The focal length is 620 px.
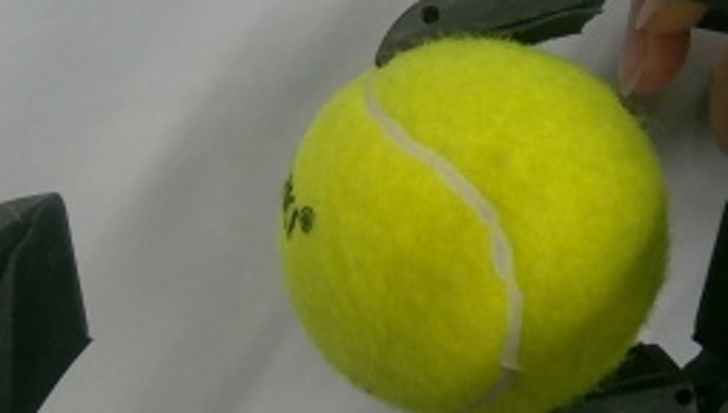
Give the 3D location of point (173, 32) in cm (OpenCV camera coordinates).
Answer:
(-5.3, -4.8, 17.6)

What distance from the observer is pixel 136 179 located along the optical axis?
0.580 ft

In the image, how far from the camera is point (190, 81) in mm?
178

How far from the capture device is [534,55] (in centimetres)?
9.8

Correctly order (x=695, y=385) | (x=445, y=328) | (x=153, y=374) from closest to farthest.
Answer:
1. (x=445, y=328)
2. (x=695, y=385)
3. (x=153, y=374)

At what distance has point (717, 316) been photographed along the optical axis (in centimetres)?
8.4

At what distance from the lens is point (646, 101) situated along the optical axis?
0.654 feet

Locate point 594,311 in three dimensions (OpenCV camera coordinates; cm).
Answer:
(3.2, 1.5, 8.6)

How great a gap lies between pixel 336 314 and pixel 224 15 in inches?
4.50

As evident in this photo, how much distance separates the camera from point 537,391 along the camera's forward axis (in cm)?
9.1

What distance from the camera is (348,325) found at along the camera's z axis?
0.09 metres

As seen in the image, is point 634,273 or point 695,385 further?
point 695,385

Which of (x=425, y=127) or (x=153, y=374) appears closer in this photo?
(x=425, y=127)

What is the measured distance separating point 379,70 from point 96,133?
104mm

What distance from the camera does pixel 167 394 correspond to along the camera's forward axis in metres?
0.18

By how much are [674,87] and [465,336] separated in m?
0.15

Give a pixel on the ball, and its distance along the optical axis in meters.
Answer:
(477, 230), 0.084 meters

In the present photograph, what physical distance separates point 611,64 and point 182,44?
0.425 ft
